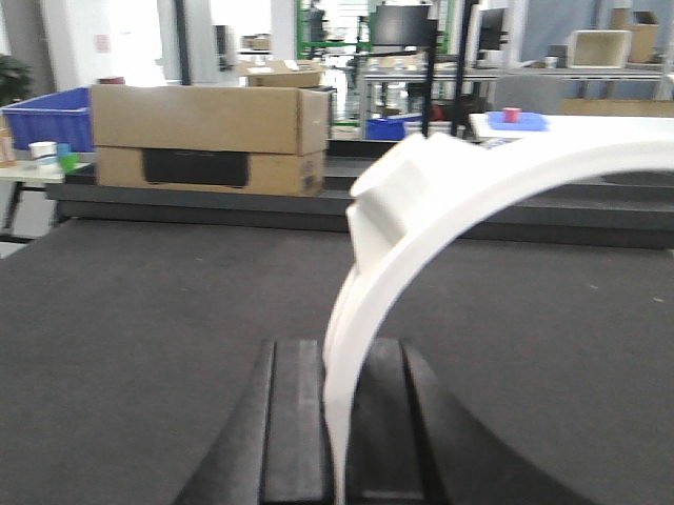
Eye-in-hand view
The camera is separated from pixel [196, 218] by 44.5 inches.
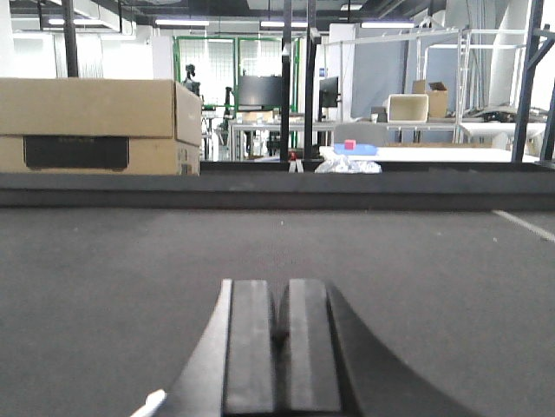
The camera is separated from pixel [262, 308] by 3.9 inches.
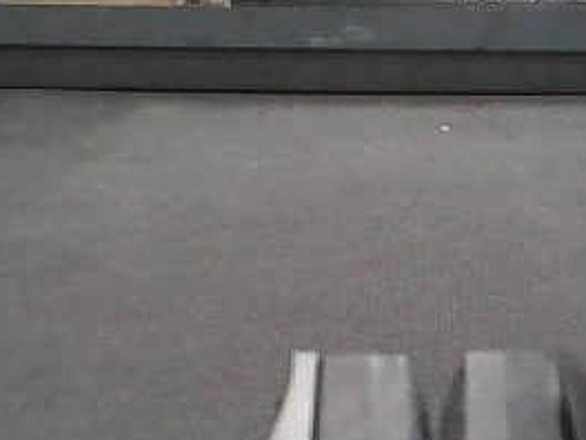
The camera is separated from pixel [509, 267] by 23.8 inches.
